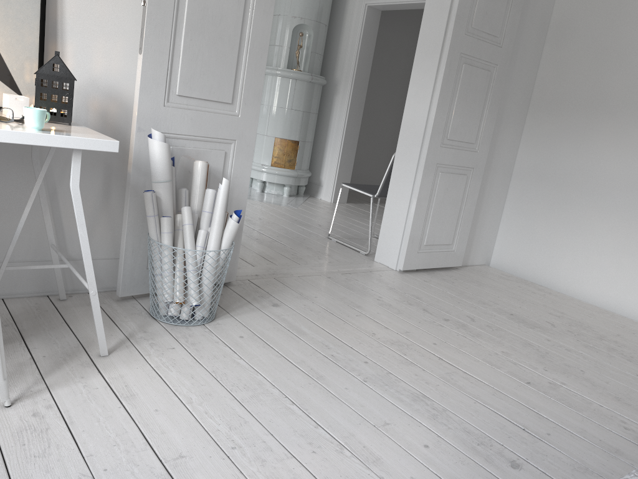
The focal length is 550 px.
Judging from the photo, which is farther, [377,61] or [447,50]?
[377,61]

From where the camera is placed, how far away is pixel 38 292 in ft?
7.90

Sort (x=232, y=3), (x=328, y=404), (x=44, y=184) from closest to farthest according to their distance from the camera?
(x=328, y=404) → (x=44, y=184) → (x=232, y=3)

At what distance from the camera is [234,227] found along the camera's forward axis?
8.04ft

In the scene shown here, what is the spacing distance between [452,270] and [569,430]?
2.13 m

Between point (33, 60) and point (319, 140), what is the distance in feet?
14.7

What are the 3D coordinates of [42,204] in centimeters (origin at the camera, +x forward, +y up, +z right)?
(225, 14, -113)

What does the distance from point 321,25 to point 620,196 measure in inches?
138

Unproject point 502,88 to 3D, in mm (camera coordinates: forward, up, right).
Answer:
(3908, 1051, 1298)

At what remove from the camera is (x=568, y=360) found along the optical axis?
2.73 meters

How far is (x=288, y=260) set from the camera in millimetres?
3645

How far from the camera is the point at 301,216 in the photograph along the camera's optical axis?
17.1 feet

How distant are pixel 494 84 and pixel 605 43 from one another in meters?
0.82

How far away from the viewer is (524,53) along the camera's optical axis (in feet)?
13.3

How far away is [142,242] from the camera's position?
2490 millimetres

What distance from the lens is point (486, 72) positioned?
3.75 meters

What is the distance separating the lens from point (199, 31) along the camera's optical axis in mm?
2407

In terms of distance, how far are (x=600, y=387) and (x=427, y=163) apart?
1729mm

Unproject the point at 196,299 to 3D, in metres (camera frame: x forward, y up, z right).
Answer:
(2.35, -0.26, -0.52)

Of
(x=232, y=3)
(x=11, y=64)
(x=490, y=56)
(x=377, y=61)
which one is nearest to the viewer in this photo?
(x=11, y=64)

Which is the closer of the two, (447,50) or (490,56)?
(447,50)

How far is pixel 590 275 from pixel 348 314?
2089 mm

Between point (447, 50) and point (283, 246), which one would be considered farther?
point (283, 246)
